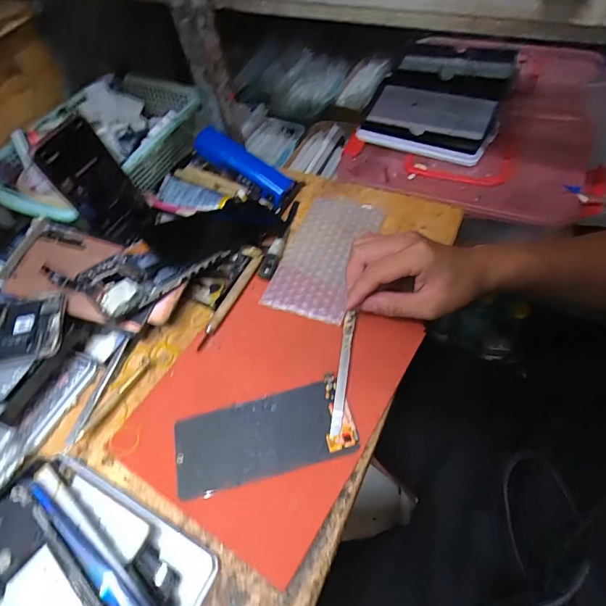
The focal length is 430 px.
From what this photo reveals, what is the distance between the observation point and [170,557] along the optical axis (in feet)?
1.10

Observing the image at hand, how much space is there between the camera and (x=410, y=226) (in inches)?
19.46

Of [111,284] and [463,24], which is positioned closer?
[463,24]

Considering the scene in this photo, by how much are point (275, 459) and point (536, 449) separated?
0.774 ft

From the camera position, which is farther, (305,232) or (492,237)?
(492,237)

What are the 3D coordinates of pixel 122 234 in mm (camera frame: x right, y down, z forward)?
(-215, -81, 509)

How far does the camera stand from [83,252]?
18.00 inches

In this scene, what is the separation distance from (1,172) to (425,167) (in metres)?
0.55

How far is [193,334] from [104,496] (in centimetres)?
16.6

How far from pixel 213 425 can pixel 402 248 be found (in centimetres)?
23.4

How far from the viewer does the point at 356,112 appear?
2.379ft

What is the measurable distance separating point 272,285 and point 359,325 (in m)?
0.10

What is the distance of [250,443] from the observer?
37.8 cm

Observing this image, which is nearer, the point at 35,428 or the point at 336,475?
the point at 336,475

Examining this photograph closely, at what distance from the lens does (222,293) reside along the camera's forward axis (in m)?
0.46

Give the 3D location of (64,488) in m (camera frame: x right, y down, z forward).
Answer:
(-0.195, 0.151, 0.350)

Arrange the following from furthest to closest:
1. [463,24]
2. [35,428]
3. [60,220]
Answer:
[60,220], [35,428], [463,24]

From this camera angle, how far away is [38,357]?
39.0 centimetres

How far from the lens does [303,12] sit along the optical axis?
0.40 meters

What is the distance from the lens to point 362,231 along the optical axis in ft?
1.62

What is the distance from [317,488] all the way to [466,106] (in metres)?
0.53

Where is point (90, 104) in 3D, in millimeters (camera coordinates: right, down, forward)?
(-298, -279, 601)

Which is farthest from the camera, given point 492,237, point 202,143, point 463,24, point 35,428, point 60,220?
point 492,237
